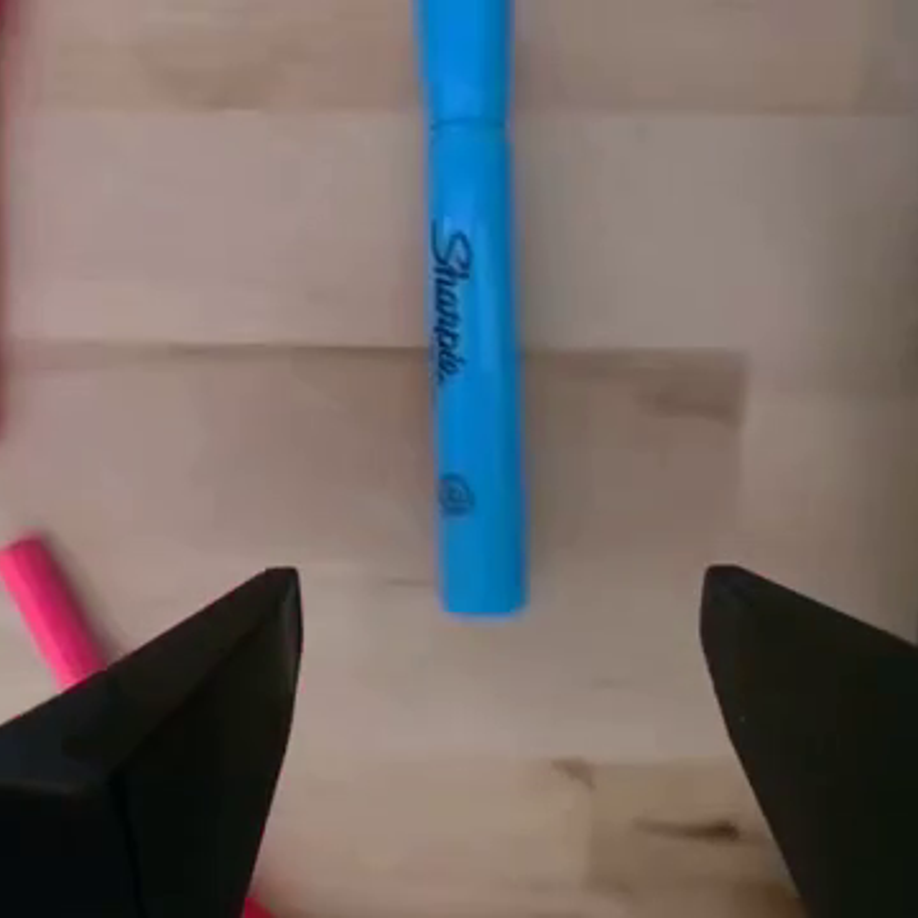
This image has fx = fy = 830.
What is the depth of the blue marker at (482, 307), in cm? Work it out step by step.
Real size ≈ 1.6 cm
Endpoints: (430, 309), (514, 307)
Apparent size = √((514 - 430)² + (309 - 307)²) = 84 px
Depth = focal length · real size / apparent size = 830 · 1.6 / 84 = 15.8 cm
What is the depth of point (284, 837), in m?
0.207
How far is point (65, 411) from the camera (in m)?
0.192
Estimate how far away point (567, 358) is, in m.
0.188
